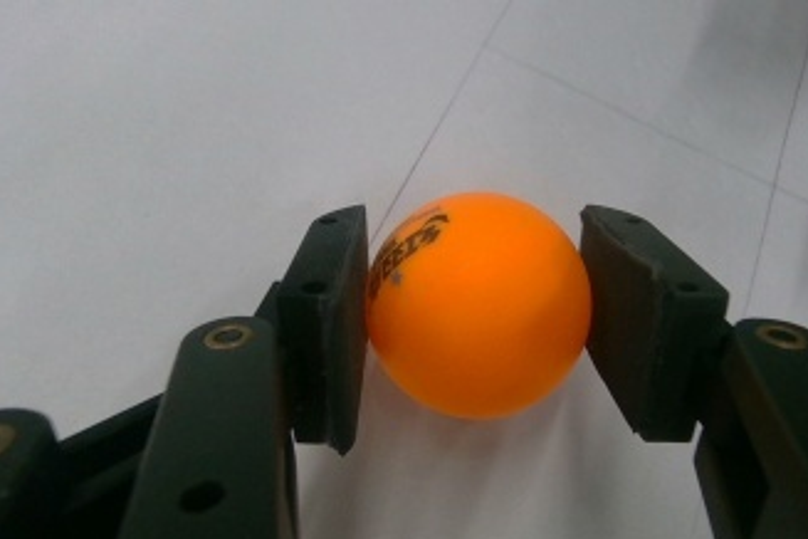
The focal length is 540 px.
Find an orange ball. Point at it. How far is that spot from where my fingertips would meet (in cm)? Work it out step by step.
Where the fingertips would meet: pixel (463, 273), depth ≈ 10.8 cm
Orange ball: pixel (478, 290), depth ≈ 7.4 cm
Forward = object depth - fingertip depth = 7.4 - 10.8 = -3.4 cm
Right of the fingertips ≈ 0.1 cm
Down from the fingertips ≈ 0.4 cm
Distance = √(forward² + right² + down²) = √((-3.4)² + 0.1² + 0.4²) = 3.4 cm
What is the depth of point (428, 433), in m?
0.115
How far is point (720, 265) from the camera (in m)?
0.140
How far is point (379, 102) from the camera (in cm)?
14.1
